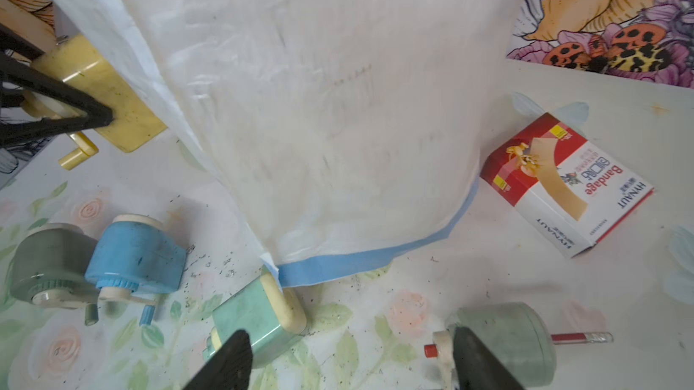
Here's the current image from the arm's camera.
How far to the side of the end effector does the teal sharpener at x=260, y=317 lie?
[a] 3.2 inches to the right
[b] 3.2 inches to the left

[b]

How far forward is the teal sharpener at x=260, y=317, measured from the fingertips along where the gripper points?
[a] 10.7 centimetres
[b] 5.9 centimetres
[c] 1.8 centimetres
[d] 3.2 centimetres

[a]

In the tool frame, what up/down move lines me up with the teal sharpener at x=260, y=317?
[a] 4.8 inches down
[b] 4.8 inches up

[a]

